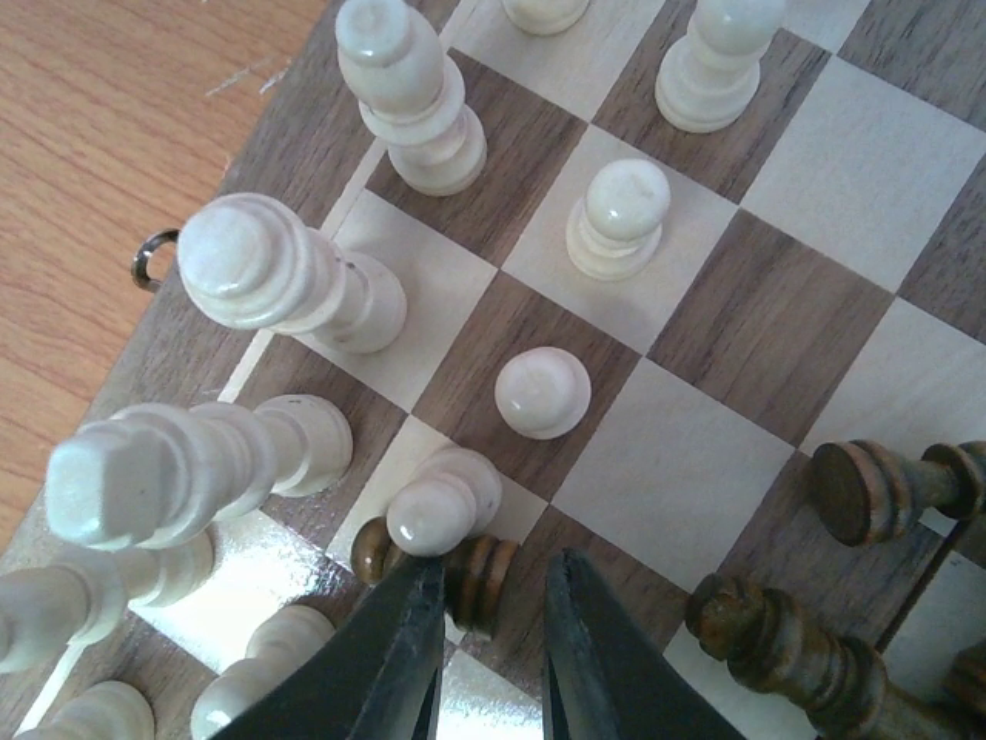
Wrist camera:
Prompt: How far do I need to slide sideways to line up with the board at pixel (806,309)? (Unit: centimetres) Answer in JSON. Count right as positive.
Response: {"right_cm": 5.2}

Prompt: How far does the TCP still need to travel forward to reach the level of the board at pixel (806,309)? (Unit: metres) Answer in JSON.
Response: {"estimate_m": 0.026}

